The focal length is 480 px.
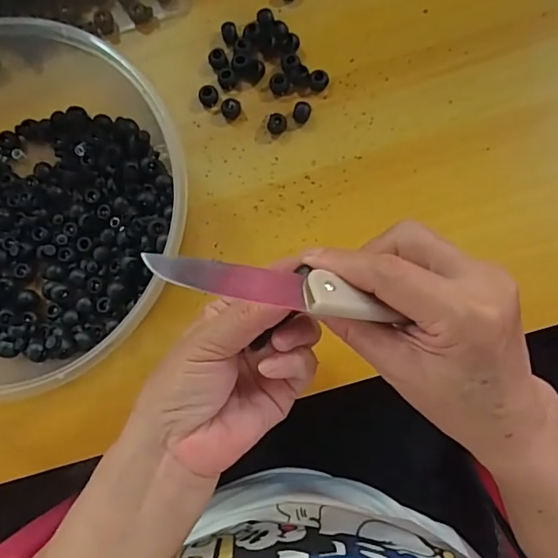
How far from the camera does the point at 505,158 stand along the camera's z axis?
1.207 ft

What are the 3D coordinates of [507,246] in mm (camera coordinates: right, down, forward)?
(169, -24, 359)

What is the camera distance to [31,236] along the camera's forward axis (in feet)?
1.220

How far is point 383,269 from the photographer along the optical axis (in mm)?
207

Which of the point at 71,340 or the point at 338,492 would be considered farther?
the point at 338,492

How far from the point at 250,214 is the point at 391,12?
7.98 inches

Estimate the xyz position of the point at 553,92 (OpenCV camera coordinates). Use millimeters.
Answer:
(211, -144, 371)

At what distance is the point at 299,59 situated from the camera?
382 mm

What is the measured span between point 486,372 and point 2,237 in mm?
352

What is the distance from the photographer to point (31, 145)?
0.395 m

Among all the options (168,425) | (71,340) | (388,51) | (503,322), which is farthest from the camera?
(388,51)

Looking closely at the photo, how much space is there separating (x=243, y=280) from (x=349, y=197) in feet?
0.534

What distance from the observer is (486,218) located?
0.363 m

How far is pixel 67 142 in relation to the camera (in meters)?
0.382

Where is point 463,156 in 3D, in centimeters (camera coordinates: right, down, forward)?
(14.1, -9.4, 36.9)

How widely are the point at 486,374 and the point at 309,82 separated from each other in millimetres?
268

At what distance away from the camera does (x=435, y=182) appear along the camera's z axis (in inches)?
14.38

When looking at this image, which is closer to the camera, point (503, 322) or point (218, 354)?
point (503, 322)

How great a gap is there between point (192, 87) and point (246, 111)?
0.167 feet

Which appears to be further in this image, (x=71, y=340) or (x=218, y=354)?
(x=71, y=340)

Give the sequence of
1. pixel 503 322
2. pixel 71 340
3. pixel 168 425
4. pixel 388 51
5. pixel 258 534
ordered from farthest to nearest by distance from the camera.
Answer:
pixel 388 51 > pixel 71 340 > pixel 258 534 > pixel 168 425 > pixel 503 322

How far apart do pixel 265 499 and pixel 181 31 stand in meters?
0.389

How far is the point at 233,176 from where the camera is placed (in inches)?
14.93
